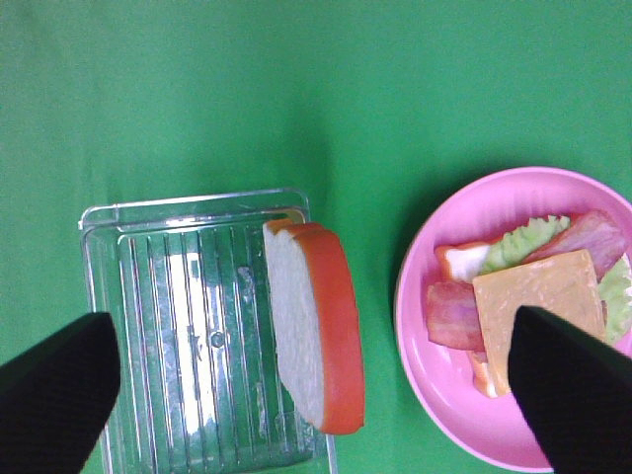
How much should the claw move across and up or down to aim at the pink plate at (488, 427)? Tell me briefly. 126 millimetres right and 191 millimetres down, then it's aligned.
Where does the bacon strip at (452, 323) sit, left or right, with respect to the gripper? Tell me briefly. Right, no doubt.
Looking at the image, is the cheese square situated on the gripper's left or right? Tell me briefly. right
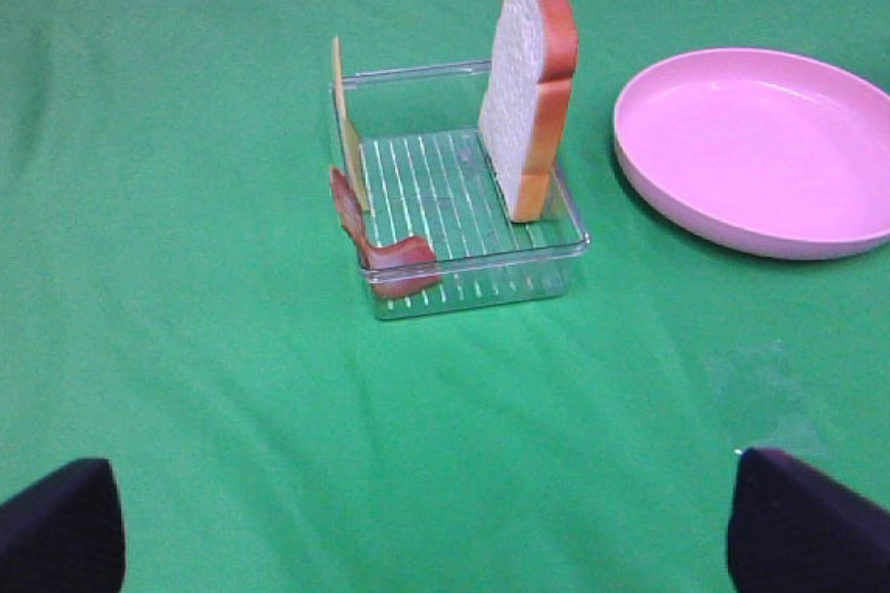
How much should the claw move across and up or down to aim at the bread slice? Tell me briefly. 67 millimetres right and 52 millimetres up, then it's aligned.
